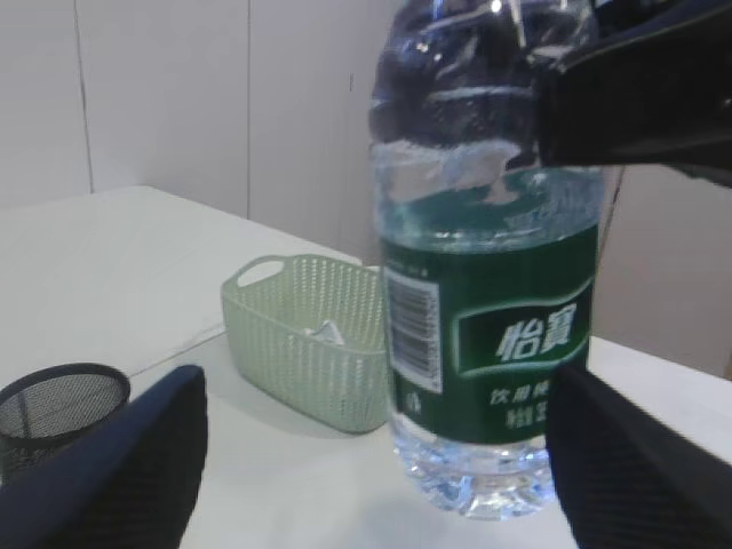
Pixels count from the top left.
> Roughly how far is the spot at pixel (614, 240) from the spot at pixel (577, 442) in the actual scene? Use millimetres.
1706
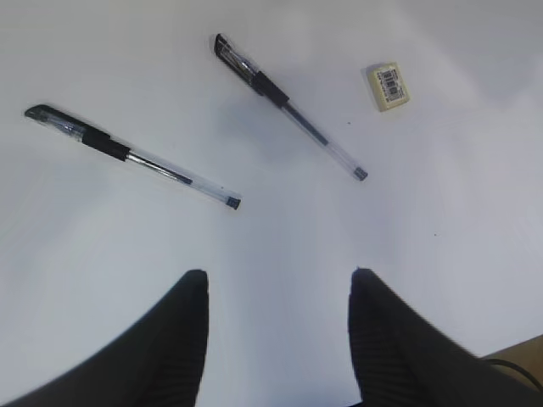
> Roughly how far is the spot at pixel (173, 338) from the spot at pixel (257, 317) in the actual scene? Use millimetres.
224
